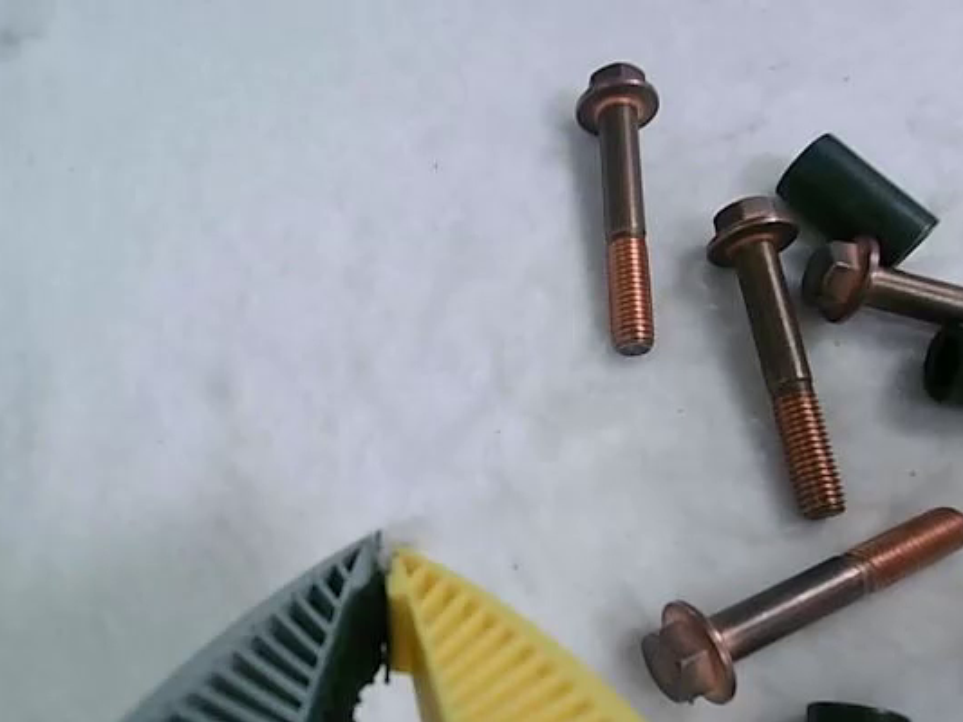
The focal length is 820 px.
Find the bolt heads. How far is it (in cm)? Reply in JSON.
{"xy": [842, 282], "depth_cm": 17.6}
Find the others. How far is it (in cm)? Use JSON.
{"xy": [624, 206], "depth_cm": 18.3}
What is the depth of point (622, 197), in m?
0.184
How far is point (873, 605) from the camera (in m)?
0.161
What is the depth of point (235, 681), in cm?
9.3
